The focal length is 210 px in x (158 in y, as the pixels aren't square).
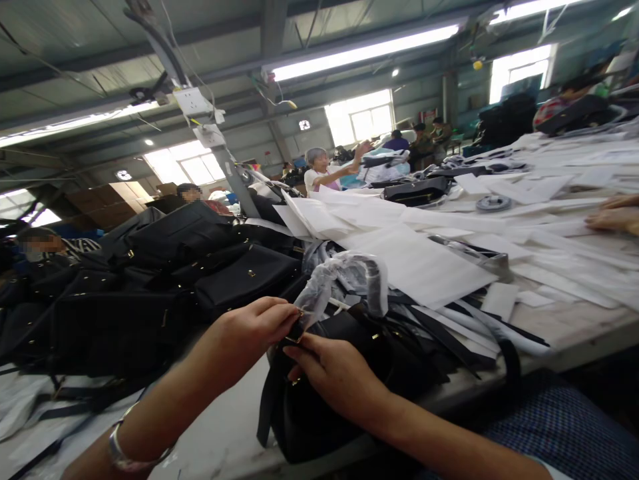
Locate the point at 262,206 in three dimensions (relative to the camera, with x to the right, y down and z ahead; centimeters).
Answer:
(-26.1, -19.9, 90.7)

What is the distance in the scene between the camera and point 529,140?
181.1 cm

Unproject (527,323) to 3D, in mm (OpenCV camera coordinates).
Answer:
(401, 217, 457)

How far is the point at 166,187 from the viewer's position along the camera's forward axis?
243.27 inches

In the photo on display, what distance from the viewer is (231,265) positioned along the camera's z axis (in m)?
0.585

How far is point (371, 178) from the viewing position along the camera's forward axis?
2.062m

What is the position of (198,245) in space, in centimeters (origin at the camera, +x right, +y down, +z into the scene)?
(-37.7, 2.1, 59.9)

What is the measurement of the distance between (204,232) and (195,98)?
0.587m

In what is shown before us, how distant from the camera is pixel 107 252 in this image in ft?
2.331

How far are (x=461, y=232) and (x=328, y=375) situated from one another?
2.200 feet

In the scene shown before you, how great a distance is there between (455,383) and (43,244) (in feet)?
10.212

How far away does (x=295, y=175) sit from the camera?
452.5 cm

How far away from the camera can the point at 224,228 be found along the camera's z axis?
67.2cm

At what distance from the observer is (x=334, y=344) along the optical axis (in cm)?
24.3

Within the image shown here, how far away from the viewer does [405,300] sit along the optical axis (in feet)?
1.735
